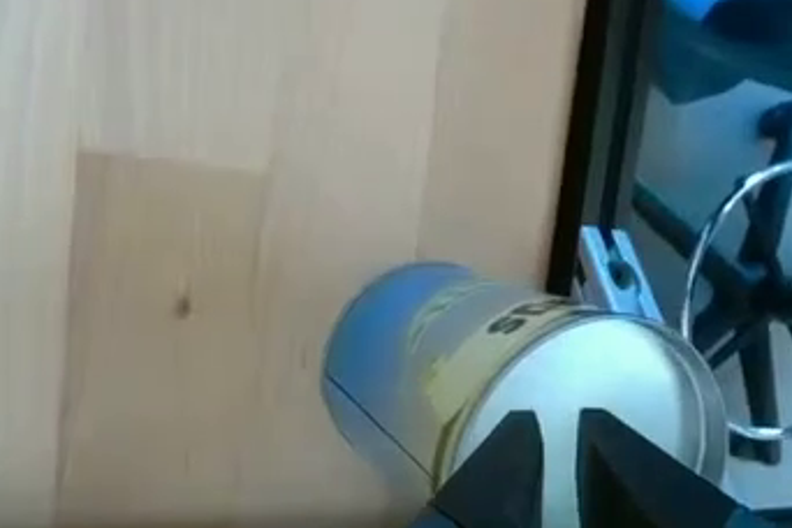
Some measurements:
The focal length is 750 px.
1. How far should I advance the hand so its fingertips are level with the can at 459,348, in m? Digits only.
0.051
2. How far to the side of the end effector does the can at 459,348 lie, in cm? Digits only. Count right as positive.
-1.4
